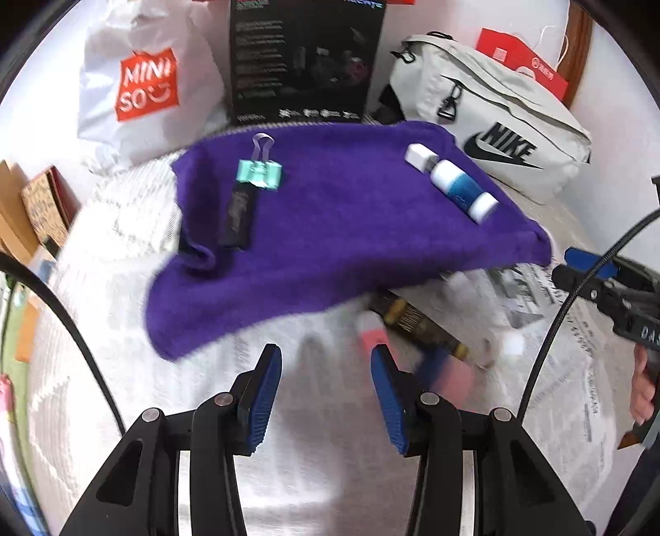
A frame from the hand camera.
Q1. Tell me the distance from the viewpoint to point (249, 138). Tell me briefly.
A1. Approximately 238 mm.

Q2. For point (165, 330) and point (538, 266), whose distance to the camera is larger? Tell me briefly.
A2. Probably point (538, 266).

Q3. Are the camera and point (356, 138) less than 190 mm apart? Reply YES or NO.
A3. NO

Q4. Let me know the depth of point (229, 223). Tell me briefly.
A4. Roughly 187 mm from the viewpoint.

Q5. Depth estimate for point (233, 97), please. Answer in a sentence.
A5. It's 274 mm away.

Q6. In this photo, does point (442, 366) lie less than 320 mm from the point the shot was taken from? Reply YES or NO.
A6. YES

Q7. Point (165, 330) is how far from point (229, 223)? Tell me briefly.
A7. Close to 98 mm.

